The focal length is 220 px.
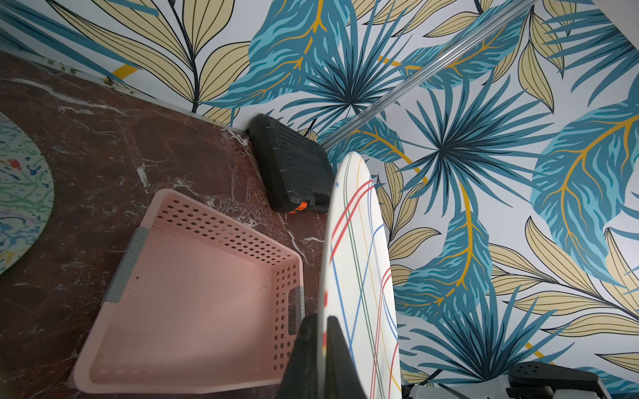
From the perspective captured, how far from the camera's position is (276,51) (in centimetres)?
50.8

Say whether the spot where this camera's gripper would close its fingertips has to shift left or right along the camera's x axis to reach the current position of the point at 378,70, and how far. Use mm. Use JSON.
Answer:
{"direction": "right", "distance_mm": 189}

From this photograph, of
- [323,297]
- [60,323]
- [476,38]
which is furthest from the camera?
[476,38]

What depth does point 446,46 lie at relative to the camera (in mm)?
742

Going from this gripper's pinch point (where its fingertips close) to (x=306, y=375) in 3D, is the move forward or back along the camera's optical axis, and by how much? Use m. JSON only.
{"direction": "back", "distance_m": 0.032}

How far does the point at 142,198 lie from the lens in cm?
35.8

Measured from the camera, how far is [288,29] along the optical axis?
1.561 feet

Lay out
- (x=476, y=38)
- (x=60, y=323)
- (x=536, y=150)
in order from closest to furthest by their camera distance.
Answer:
(x=60, y=323)
(x=536, y=150)
(x=476, y=38)

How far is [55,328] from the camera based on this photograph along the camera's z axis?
23.5cm

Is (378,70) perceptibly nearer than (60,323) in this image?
No

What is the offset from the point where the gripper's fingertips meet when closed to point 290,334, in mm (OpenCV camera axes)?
(-53, 184, 318)

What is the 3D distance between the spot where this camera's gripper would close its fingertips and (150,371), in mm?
317

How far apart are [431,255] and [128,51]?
0.922 m

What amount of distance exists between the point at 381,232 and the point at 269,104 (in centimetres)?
57.2

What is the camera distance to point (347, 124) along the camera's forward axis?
36.52 inches

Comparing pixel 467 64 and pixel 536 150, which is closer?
pixel 536 150

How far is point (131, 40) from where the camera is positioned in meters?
0.375

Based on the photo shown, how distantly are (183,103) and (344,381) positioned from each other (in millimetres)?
617

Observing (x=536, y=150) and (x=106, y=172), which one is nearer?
(x=106, y=172)

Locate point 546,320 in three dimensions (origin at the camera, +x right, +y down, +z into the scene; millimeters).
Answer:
(644, 322, 630)

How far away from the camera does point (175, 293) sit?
0.337m

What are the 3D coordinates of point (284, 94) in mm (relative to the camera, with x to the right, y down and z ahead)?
(-98, -277, 638)

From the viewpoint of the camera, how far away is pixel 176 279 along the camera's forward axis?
346 mm

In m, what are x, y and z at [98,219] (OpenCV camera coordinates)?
(-0.297, 0.027, 0.301)

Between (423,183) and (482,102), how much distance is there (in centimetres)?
29.1

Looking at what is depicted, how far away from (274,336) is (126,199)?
1.089 ft

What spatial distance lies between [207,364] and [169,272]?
14.1 centimetres
